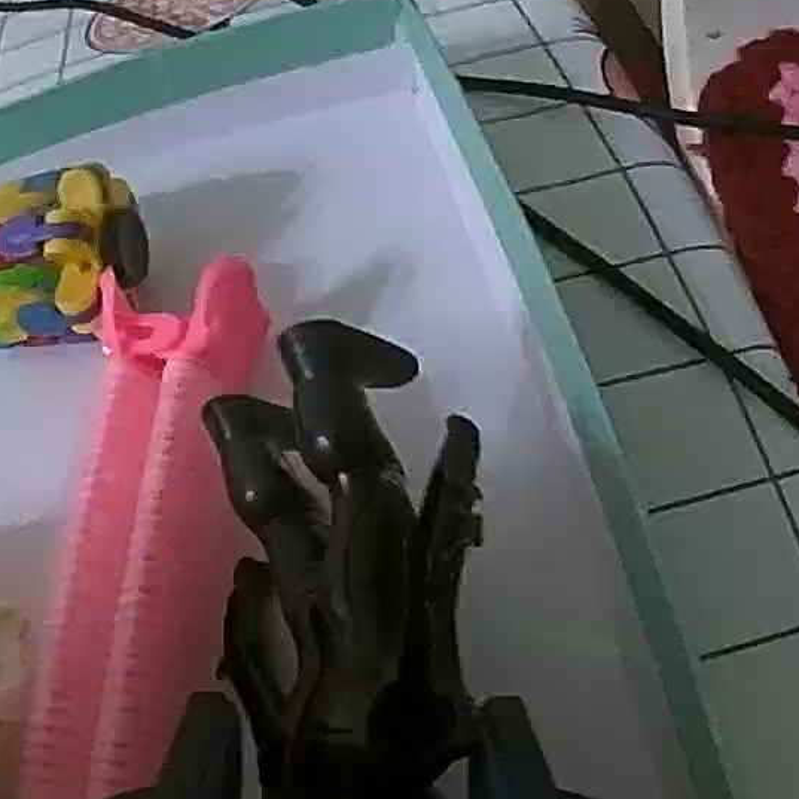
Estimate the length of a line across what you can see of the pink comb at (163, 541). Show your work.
Real span: about 2.8 cm
Edges: (70, 526), (236, 554)
Span in pixels = sqrt((236 - 70)^2 + (554 - 526)^2) = 168 px
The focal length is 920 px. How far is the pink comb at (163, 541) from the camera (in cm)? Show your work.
Distance from the camera = focal length * real span / span in pixels = 920 * 2.8 / 168 = 15.3 cm
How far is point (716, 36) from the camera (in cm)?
19.5
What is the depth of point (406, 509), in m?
0.124
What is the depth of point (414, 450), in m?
0.170
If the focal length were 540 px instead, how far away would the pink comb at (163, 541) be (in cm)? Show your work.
Distance from the camera = focal length * real span / span in pixels = 540 * 2.8 / 168 = 9.0 cm
